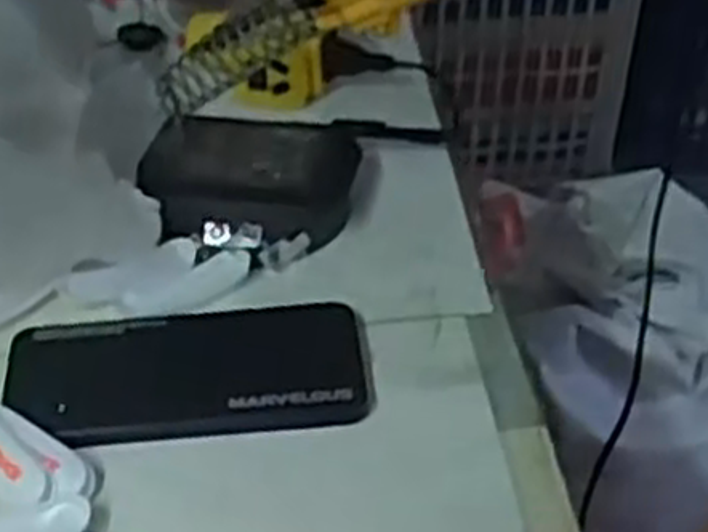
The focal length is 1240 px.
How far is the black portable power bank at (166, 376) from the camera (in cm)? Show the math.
Edge pixels: (1, 392), (368, 361)
True size ≈ 16.5 cm
Apparent size = sqrt((368 - 1)^2 + (392 - 361)^2) = 368 px
Distance = focal length * true size / apparent size = 1240 * 16.5 / 368 = 55.6 cm
